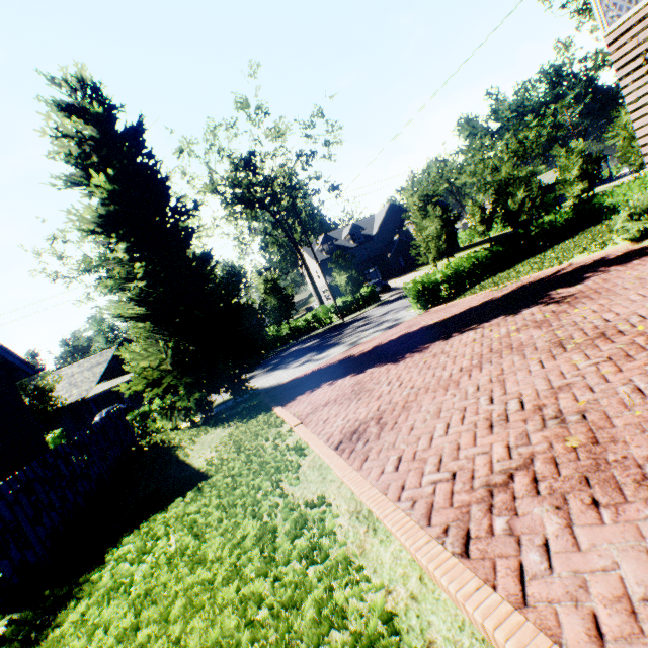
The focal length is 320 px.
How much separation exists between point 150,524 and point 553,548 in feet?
16.7

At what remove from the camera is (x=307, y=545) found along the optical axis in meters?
2.96

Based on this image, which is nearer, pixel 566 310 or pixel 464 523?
pixel 464 523

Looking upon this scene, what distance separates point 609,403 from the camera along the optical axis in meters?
3.08

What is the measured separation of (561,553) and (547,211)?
2116 inches

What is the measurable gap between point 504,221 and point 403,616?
90.2 ft

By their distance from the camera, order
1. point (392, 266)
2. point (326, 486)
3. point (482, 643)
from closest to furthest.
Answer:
point (482, 643) < point (326, 486) < point (392, 266)

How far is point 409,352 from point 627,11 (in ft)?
28.4

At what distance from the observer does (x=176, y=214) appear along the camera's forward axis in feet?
44.5

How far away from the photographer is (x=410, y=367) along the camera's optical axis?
7117 mm

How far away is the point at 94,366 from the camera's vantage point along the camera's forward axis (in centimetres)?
3934

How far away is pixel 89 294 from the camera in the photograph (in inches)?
1115

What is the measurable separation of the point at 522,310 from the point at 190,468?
329 inches

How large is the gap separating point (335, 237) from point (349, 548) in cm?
5342

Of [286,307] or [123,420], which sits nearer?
[123,420]

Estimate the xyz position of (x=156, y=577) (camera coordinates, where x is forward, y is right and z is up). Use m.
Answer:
(3.45, -1.78, -2.70)

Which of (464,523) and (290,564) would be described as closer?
(464,523)

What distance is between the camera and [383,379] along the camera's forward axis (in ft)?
23.6

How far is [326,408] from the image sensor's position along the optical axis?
6980mm

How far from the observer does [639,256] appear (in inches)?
293

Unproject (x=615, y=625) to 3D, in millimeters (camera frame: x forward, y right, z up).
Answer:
(1564, 1406, -1454)

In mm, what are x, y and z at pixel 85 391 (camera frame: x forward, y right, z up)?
(36500, -26862, -7585)

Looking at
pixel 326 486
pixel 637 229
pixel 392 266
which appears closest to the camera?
pixel 326 486
